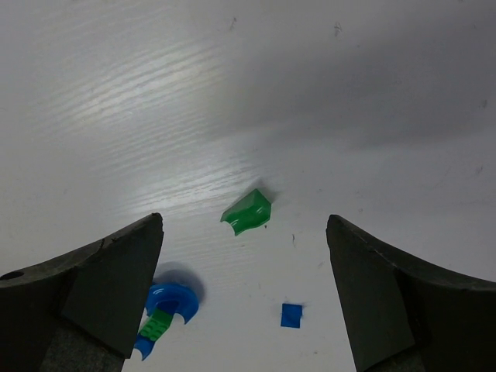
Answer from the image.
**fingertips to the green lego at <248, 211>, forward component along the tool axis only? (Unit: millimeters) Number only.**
30

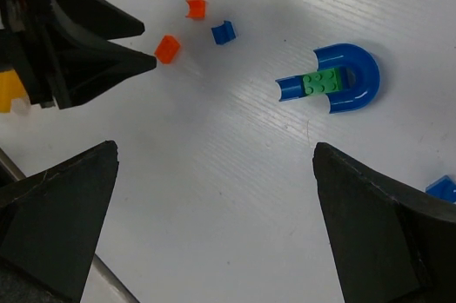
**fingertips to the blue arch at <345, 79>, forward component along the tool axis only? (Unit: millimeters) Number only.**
83

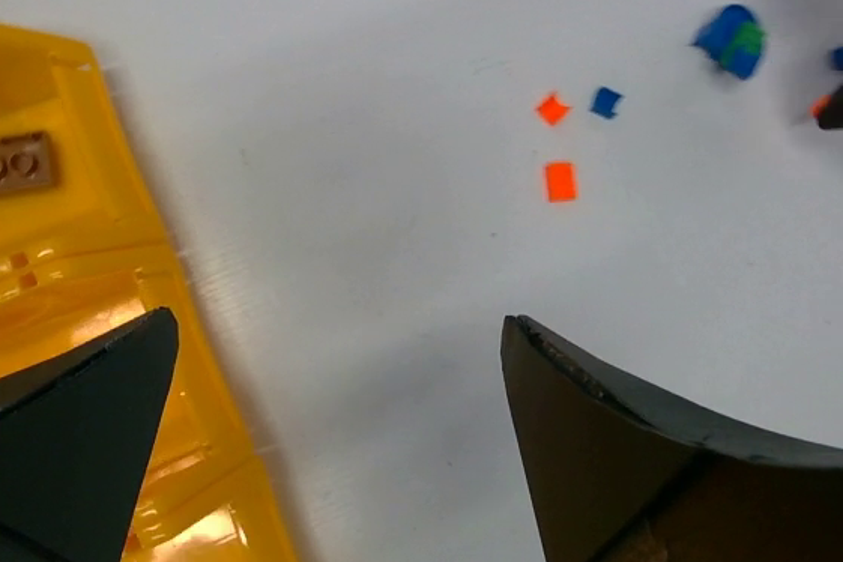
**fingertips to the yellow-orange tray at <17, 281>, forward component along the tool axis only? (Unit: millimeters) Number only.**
69

